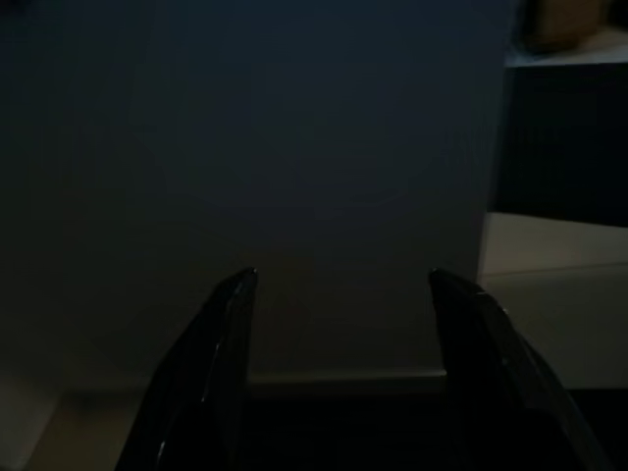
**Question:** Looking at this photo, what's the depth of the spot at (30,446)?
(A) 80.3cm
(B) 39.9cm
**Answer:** A

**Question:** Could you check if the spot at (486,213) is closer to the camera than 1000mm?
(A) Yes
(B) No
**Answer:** A

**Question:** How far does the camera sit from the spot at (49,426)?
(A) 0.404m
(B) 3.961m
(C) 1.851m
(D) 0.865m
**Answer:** D

